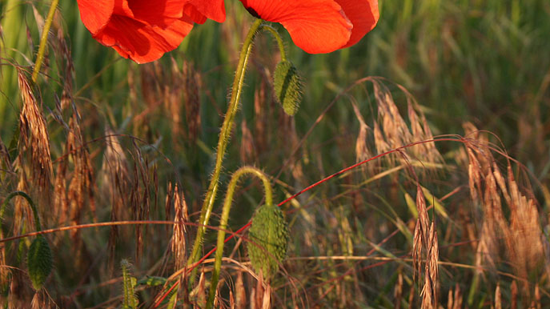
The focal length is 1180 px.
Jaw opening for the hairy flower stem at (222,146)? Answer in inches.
0.1
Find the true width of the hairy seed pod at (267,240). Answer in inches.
0.5
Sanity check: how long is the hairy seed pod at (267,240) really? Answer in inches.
0.9
